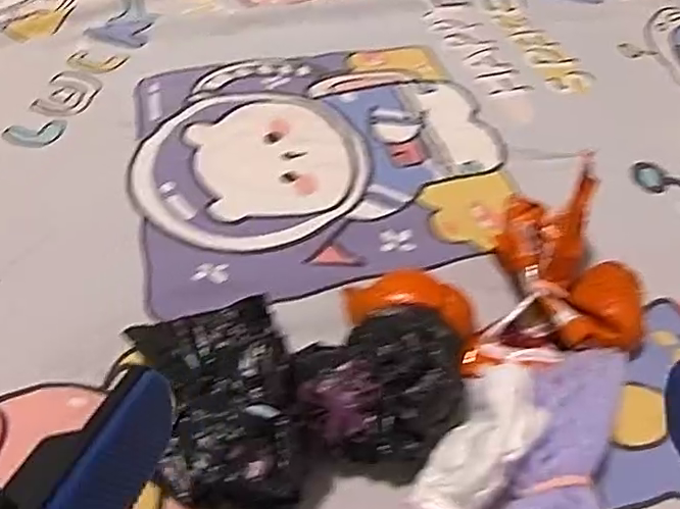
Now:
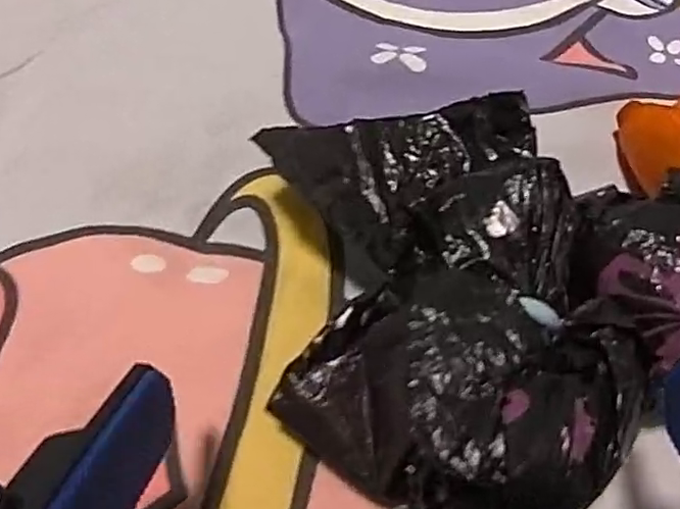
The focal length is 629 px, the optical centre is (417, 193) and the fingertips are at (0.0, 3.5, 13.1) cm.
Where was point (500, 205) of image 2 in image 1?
[247, 360]
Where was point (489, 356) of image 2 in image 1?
[231, 434]
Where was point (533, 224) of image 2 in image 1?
[261, 368]
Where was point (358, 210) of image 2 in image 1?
[182, 368]
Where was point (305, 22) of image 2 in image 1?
[157, 254]
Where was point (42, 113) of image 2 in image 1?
[7, 318]
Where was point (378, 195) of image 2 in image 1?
[195, 358]
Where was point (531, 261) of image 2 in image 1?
[261, 387]
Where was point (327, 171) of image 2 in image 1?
[163, 348]
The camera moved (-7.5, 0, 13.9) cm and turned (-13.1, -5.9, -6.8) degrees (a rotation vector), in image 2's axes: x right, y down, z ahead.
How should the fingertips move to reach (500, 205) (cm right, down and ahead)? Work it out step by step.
Match in image 1: (247, 360)
Lens distortion: too large to triangulate
Depth by eye ≈ 15.1 cm
Right of the camera = (x - centre x) · depth / focal length = (500 - 417) · 15.1 / 629 = 2.0 cm
Down from the camera = (y - centre y) · depth / focal length = (205 - 193) · 15.1 / 629 = 0.3 cm
Offset = (right, down, depth) - fingertips = (2.0, 0.3, 15.1) - (0.0, 3.5, 13.1) = (2.0, -3.2, 2.0) cm
Between the fingers? no
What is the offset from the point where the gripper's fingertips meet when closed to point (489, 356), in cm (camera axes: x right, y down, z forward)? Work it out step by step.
Match in image 1: (231, 434)
Lens distortion: too large to triangulate
Depth by eye ≈ 12.0 cm
Right of the camera = (x - centre x) · depth / focal length = (489 - 417) · 12.0 / 629 = 1.4 cm
Down from the camera = (y - centre y) · depth / focal length = (356 - 193) · 12.0 / 629 = 3.1 cm
Offset = (right, down, depth) - fingertips = (1.4, 3.1, 12.0) - (0.0, 3.5, 13.1) = (1.4, -0.4, -1.1) cm
Between the fingers? yes
